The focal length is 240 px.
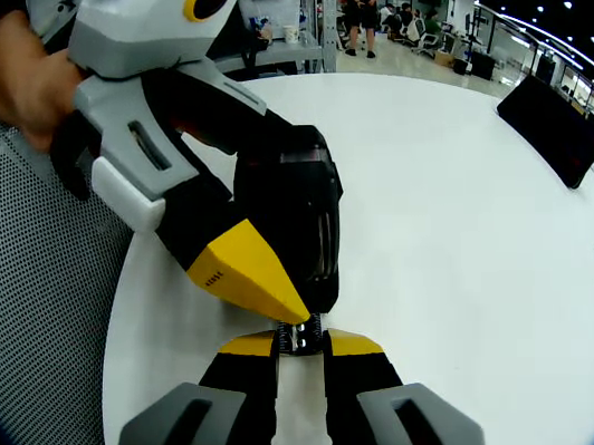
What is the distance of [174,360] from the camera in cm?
11.6

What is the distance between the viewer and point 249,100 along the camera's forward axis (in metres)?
0.132

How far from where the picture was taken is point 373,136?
243 millimetres

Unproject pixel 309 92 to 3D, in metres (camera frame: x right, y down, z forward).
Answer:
(0.020, -0.203, 0.329)

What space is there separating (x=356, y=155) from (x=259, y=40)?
2.780 ft

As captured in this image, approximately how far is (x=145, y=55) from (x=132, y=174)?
0.055 m

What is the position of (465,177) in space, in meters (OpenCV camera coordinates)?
(0.176, -0.046, 0.200)

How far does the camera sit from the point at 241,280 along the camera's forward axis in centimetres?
7.8

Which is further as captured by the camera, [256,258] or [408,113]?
[408,113]

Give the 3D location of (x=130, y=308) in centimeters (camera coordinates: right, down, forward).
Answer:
(-12.4, 6.5, 13.6)

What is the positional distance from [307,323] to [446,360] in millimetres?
92

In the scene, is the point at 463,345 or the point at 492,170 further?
the point at 492,170

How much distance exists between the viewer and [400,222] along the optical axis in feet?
0.562

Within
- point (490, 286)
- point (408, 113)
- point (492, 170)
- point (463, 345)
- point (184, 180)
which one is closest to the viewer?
point (184, 180)

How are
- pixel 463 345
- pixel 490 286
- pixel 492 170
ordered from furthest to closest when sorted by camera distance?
pixel 492 170, pixel 490 286, pixel 463 345

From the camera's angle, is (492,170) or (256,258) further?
(492,170)

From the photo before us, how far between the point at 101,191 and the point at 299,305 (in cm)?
8.7

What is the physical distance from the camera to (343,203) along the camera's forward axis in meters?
0.185

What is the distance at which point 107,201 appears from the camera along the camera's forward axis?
0.062 metres

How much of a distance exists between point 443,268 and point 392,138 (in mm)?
159

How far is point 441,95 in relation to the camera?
0.336m

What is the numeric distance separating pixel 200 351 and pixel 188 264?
0.262ft

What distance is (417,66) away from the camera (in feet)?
9.019
